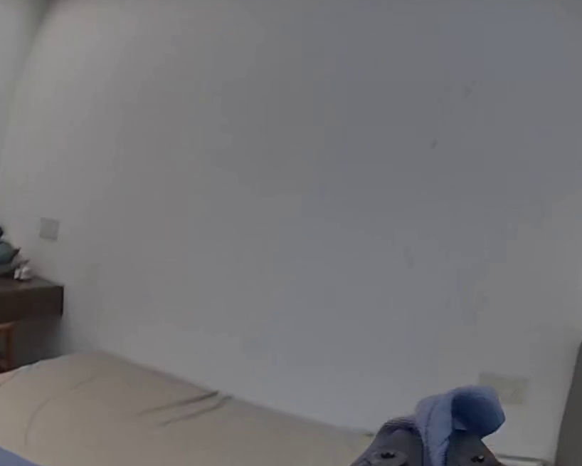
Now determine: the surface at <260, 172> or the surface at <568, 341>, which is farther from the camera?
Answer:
surface at <260, 172>
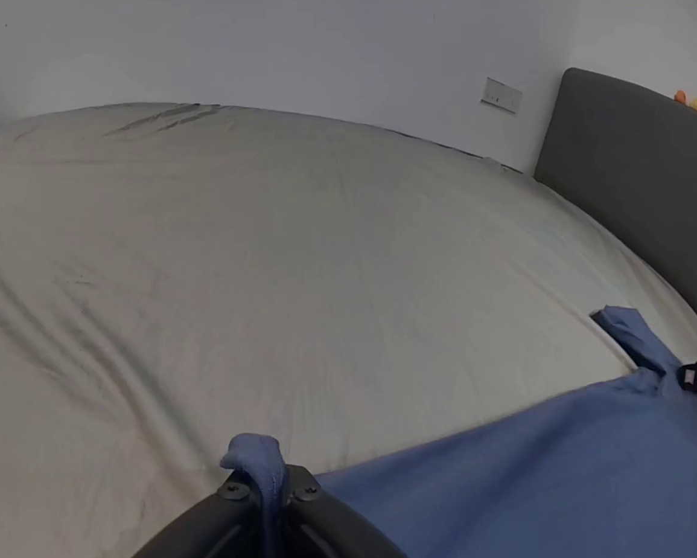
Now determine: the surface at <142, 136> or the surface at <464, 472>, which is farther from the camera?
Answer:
surface at <142, 136>
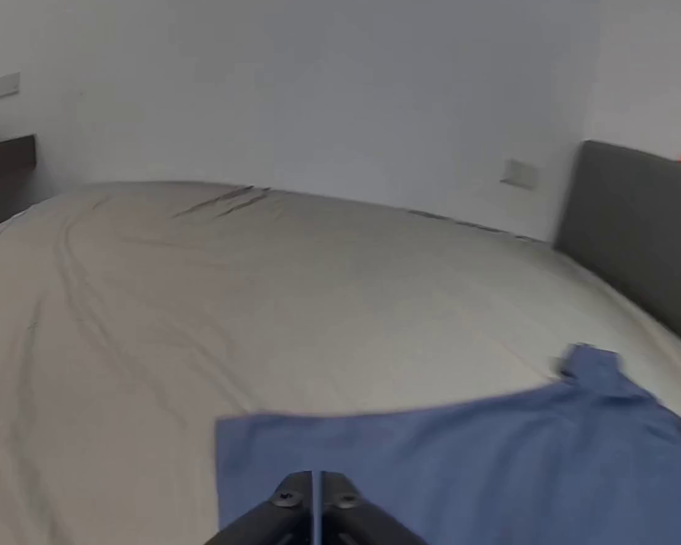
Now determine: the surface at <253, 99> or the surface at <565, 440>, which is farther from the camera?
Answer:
surface at <253, 99>
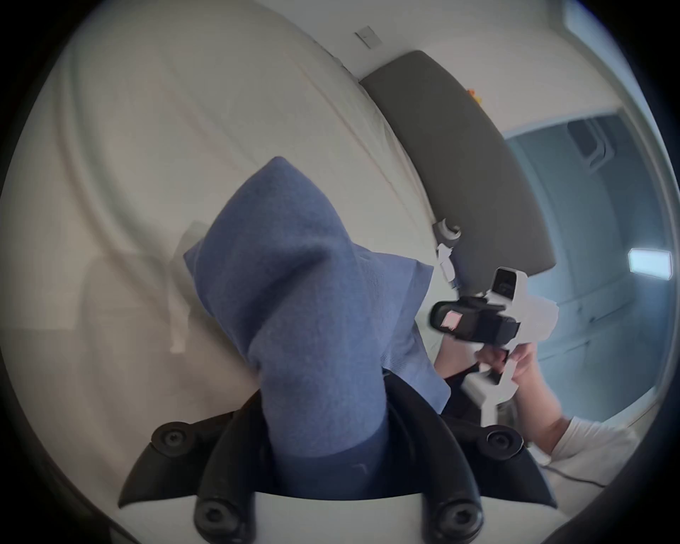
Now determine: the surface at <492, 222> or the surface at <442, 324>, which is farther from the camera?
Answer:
surface at <492, 222>
